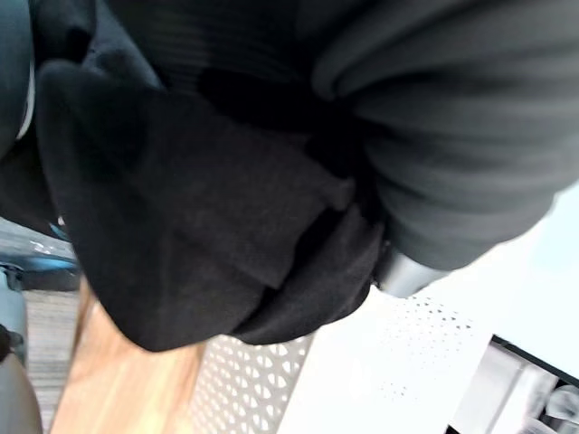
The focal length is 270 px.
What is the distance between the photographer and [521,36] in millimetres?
39

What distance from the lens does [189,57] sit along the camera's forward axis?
70 millimetres

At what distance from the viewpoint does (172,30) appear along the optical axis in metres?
0.067

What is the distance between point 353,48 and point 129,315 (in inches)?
3.35

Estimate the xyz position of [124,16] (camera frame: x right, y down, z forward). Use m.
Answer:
(-0.045, -0.054, 0.071)

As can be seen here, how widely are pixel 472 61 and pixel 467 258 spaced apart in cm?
5.5

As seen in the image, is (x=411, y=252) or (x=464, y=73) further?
(x=411, y=252)

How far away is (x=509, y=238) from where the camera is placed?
7.1 centimetres

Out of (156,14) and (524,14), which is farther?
(156,14)

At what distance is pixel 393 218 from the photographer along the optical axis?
0.077 meters

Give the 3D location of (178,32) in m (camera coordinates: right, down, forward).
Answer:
(-0.029, -0.047, 0.067)

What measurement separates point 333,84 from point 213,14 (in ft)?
0.113

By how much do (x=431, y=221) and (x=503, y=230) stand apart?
0.058 ft

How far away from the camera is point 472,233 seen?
6.9cm

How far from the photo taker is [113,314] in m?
0.077

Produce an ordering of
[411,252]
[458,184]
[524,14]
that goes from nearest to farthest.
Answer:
1. [524,14]
2. [458,184]
3. [411,252]

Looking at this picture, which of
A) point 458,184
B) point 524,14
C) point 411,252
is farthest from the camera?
point 411,252

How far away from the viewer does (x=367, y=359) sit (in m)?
0.165

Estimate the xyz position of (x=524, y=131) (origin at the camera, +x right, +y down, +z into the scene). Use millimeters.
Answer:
(40, -17, 49)

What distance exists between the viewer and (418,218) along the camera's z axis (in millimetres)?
70

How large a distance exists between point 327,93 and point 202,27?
0.035m

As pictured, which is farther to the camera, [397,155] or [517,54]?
[397,155]

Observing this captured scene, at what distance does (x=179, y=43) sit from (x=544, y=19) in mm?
73
